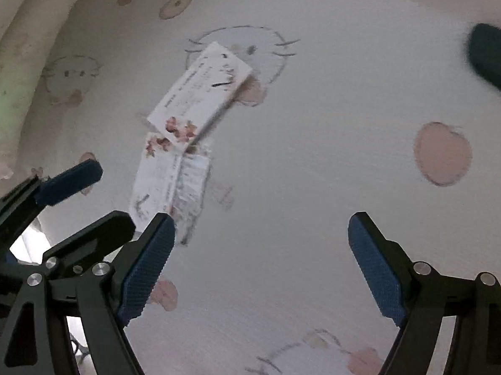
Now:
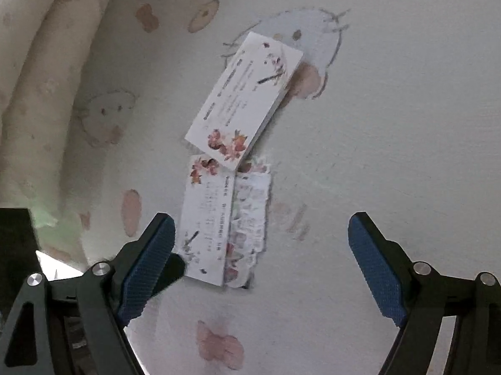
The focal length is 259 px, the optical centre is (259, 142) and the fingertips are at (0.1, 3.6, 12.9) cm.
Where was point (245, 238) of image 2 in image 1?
[185, 204]
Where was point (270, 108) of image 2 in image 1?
[218, 108]
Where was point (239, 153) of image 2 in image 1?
[189, 138]
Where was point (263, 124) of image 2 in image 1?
[211, 119]
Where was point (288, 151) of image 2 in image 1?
[226, 143]
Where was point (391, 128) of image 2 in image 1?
[307, 142]
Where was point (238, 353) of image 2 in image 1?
[174, 296]
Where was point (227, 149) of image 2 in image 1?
[180, 133]
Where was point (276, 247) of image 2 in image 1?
[209, 213]
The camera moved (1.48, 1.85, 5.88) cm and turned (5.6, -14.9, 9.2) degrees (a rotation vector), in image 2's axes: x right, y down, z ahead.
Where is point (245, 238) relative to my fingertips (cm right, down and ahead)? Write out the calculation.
Match in image 1: (185, 204)
Lens distortion: too large to triangulate
Depth by eye ~ 18.4 cm
Right of the camera ~ -1.1 cm
Down from the camera ~ 7.2 cm
Offset = (right, down, depth) - fingertips = (-1.1, 7.2, 18.4) - (0.1, 3.6, 12.9) = (-1.2, 3.6, 5.5) cm
Between the fingers? no
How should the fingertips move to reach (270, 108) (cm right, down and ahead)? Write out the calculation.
Match in image 1: (218, 108)
Lens distortion: small
Corrected for the turn = (218, 108) rotated by (-5.6, 14.9, -9.2) degrees = (283, 135)
Disparity in y = 135 - 108 = 27 px
Pixels from centre = 135 - 142 = -7 px
Depth = (focal length * move down - pixels from centre * move ahead) / disparity = (259 * 1.85 - (-7) * 5.88) / 27 = (479.15 - (-41.16)) / 27 = 520.31 / 27 = 19.3 cm
Right of the camera = (x - centre x) * depth / focal length = (270 - 259) * 19.3 / 259 = 0.8 cm
Down from the camera = (y - centre y) * depth / focal length = (108 - 142) * 19.3 / 259 = -2.5 cm
Offset = (right, down, depth) - fingertips = (0.8, -2.5, 19.3) - (0.1, 3.6, 12.9) = (0.7, -6.1, 6.4) cm
Between the fingers? no
